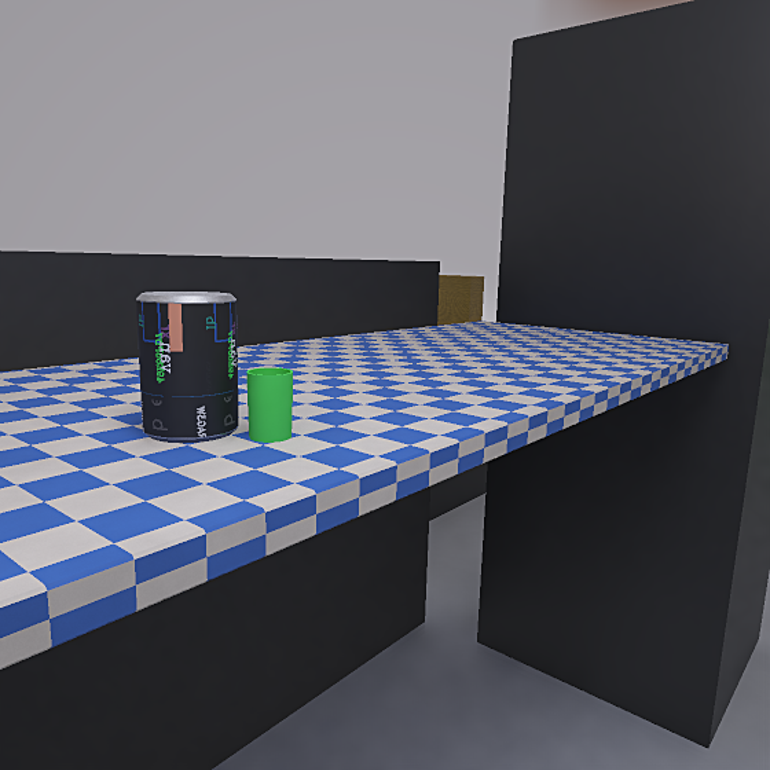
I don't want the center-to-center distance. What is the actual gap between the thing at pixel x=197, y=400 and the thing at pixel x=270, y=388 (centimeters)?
1.1
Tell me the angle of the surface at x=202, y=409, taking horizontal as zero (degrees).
90
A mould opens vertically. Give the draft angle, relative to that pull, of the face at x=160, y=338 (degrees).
0
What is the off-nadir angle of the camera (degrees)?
79
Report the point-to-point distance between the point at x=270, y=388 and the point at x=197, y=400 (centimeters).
5.4
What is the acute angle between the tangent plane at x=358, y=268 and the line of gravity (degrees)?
0
